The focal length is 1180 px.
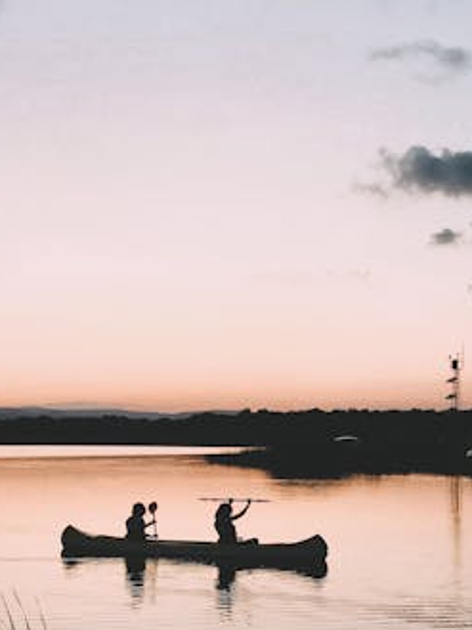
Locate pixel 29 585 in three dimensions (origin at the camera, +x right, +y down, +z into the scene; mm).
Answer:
(-6883, 9034, 38724)

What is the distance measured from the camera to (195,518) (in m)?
69.4

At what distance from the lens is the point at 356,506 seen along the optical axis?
75.9m

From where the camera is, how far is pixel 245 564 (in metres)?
40.9

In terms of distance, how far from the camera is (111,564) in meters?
44.2

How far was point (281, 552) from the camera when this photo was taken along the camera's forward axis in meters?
41.0

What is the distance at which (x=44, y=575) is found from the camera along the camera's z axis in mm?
41462

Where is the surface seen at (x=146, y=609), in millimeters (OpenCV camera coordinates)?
(-2537, 8365, 32859)

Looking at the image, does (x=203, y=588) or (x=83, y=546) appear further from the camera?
(x=83, y=546)

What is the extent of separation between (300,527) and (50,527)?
13356 millimetres

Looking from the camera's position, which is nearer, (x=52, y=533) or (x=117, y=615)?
(x=117, y=615)

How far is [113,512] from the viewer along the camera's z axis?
7710cm

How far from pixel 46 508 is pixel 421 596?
148 ft

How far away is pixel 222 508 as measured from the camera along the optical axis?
42.4 metres

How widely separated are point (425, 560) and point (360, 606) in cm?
1290

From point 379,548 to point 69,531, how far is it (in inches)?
546

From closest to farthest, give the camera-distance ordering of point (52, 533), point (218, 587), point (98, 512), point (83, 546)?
point (218, 587) < point (83, 546) < point (52, 533) < point (98, 512)

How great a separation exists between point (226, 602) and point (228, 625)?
4236mm

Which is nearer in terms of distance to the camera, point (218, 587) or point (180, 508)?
point (218, 587)

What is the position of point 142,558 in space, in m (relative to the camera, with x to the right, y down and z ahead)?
(-3.42, 8.92, 42.58)

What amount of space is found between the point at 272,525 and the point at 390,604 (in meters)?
27.9

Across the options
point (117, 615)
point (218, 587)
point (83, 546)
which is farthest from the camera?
point (83, 546)

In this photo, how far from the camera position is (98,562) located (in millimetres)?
44435
